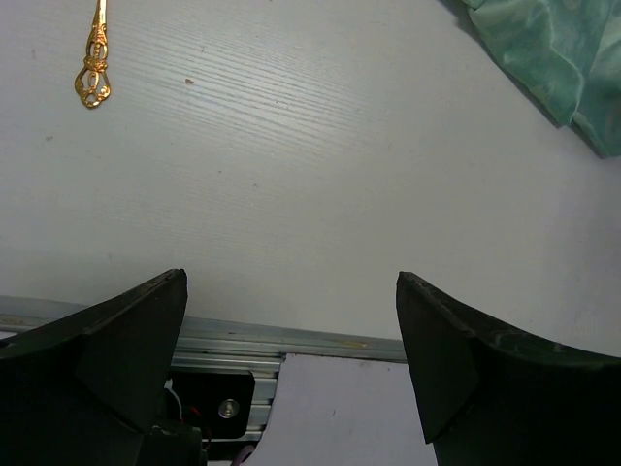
Operator: Estimate the camera's range to the spot at (446,274). Answer in inches. Round it. Answer in JSON.
Robot: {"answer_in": 17}
Operator: Along the viewing direction, how far away is the spot at (440,211)? Answer in inches. Round it. Answer in JSON.
Robot: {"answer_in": 16}
Operator: What's the distance between the spot at (467,358) and the spot at (440,211)? Answer in inches. Round it. Answer in JSON.
Robot: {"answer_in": 14}
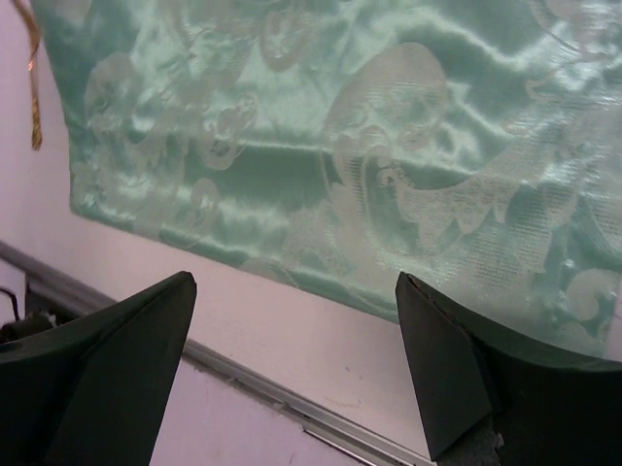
Operator: Estimate the camera's range to the spot at (223,408). Answer in inches. Round it. Answer in JSON.
Robot: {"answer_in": 15}
Operator: Along the viewing direction, how far away is the spot at (436,124)? Answer in inches. Round it. Answer in JSON.
Robot: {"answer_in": 10}
Operator: What's the distance between the spot at (97,271) and the spot at (286,156)? Answer in inches. Round it. Answer in JSON.
Robot: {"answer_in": 13}
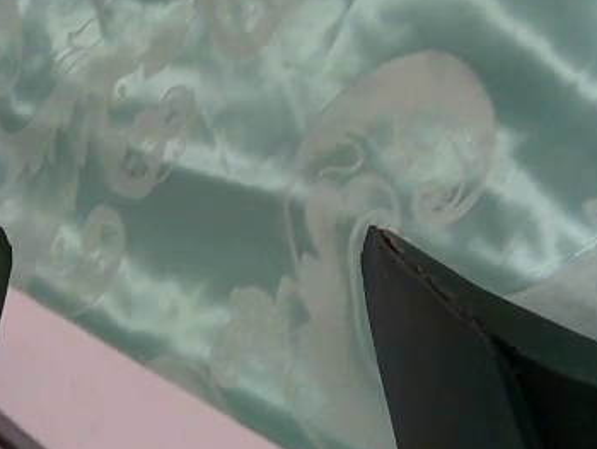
Operator: Estimate the camera's range to the spot at (551,120). Answer in inches. Round it. Answer in JSON.
Robot: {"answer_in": 10}
Operator: Along the viewing direction, how far away is the spot at (297,33)? Answer in inches. Round it. Answer in JSON.
Robot: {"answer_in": 13}
Operator: What's the distance between the spot at (297,33) and the spot at (222,262)? Answer in inches. Round it. Answer in JSON.
Robot: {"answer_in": 5}
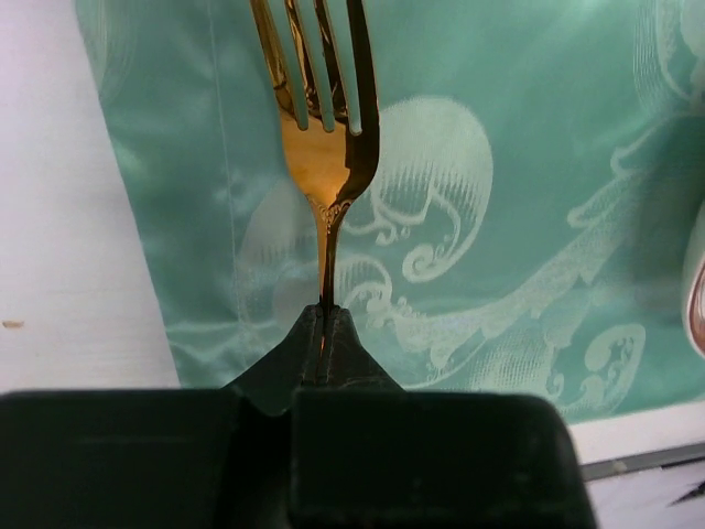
Operator: Estimate the camera's range to the spot at (437,225). Answer in inches. Round it. Answer in JSON.
Robot: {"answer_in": 6}
Operator: Along the viewing direction, how far away is the spot at (654,282)? Answer in inches. Round it. Answer in JSON.
Robot: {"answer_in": 8}
Operator: What's the distance between the spot at (399,78) and the spot at (117,204)? Answer in inches. Round it. Answer in JSON.
Robot: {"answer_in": 4}
